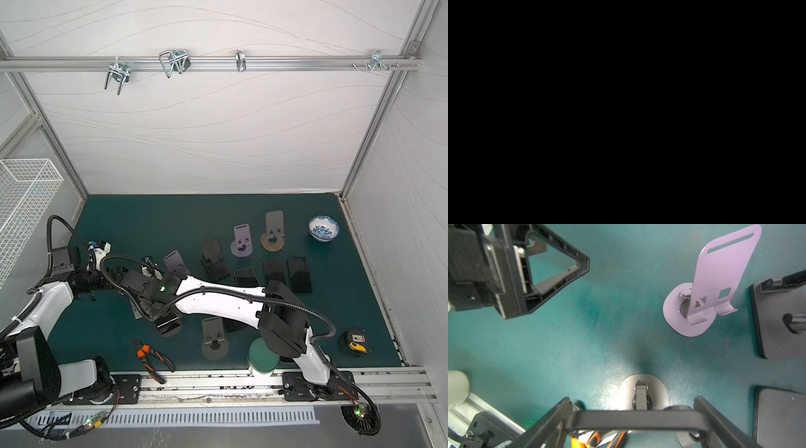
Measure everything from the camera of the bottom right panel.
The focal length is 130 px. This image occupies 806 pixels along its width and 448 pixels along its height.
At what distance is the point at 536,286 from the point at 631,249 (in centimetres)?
18.7

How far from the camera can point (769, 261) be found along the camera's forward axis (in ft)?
0.68

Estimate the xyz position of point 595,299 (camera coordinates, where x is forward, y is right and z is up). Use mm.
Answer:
(235, -69, 57)

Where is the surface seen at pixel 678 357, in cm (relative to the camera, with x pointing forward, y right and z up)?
(20.7, 7.6, -3.8)

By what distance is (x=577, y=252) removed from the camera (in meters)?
0.12

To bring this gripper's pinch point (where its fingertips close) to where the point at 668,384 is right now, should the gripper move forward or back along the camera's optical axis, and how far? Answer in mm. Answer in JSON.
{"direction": "forward", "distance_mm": 110}

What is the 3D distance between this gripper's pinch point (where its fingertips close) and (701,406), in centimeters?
4.7

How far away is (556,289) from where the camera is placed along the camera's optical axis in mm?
117

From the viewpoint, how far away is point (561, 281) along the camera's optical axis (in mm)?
119

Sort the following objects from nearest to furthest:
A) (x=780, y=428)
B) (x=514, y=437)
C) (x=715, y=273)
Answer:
(x=715, y=273)
(x=780, y=428)
(x=514, y=437)

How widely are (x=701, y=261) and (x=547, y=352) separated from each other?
0.874 ft

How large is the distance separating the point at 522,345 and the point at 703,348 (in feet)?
1.08

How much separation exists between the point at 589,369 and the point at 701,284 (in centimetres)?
20.3

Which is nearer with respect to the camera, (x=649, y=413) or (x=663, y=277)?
(x=649, y=413)

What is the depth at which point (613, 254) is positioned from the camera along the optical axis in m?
0.24

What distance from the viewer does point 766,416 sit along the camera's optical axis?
18.4 centimetres

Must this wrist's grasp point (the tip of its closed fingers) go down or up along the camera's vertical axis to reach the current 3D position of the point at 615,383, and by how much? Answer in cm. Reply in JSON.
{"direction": "down", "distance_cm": 3.1}

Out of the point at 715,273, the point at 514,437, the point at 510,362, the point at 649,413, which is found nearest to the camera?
the point at 649,413

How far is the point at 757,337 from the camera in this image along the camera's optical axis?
196mm

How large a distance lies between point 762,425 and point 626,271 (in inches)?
12.28

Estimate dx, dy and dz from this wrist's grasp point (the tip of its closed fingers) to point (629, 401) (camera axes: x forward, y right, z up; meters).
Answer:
(0.112, -0.003, -0.056)

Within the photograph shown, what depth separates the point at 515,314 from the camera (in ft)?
0.32

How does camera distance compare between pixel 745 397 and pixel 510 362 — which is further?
pixel 510 362

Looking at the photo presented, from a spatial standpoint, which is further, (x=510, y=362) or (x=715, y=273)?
(x=510, y=362)

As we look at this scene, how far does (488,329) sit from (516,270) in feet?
0.88

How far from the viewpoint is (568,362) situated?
0.23 metres

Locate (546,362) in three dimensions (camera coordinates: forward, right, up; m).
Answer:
(0.232, -0.158, -0.052)
